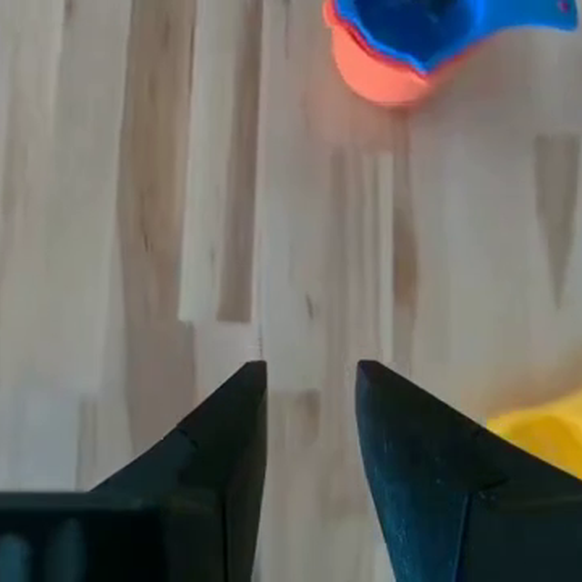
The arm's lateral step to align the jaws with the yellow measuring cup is 16.1 centimeters to the right.
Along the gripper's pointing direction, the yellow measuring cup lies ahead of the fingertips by 14.8 centimeters.
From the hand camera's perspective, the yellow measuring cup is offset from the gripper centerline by 11.2 centimeters down.
